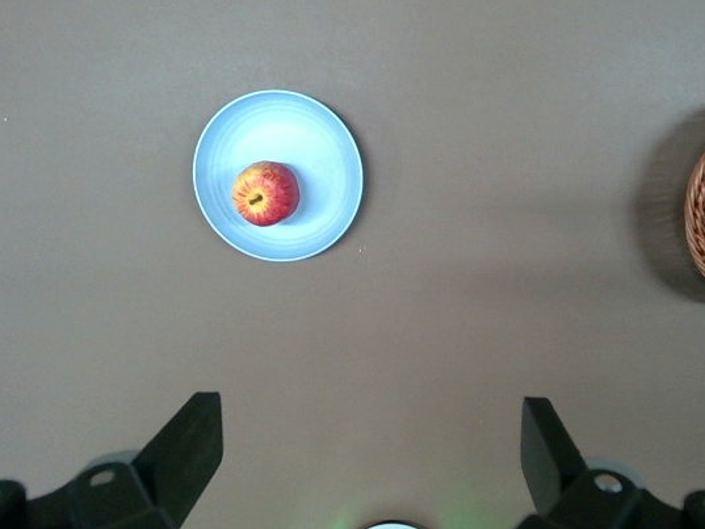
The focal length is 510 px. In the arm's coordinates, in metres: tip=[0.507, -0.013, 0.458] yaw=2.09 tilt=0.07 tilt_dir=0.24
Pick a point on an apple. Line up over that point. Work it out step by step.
Apple: pixel (265, 194)
Going straight down, the gripper lands at: (403, 226)
Error right in the picture ≈ -0.147 m
Error up in the picture ≈ 0.046 m
Picture right, in the arm's axes = (cos(yaw), sin(yaw)) = (cos(2.09), sin(2.09)) = (-0.496, 0.868)
Picture up, in the arm's axes = (-sin(yaw), cos(yaw)) = (-0.868, -0.496)
Move = error right * picture right + error up * picture up = -0.147 * (-0.496, 0.868) + 0.046 * (-0.868, -0.496) = (0.033, -0.150) m
Goal = tip + move = (0.507, -0.013) + (0.033, -0.150) = (0.540, -0.163) m
Length of the move = sqrt(0.033^2 + (-0.150)^2) = 0.154 m
Lined up already (within 0.02 m)? 0.154 >= 0.02, so no
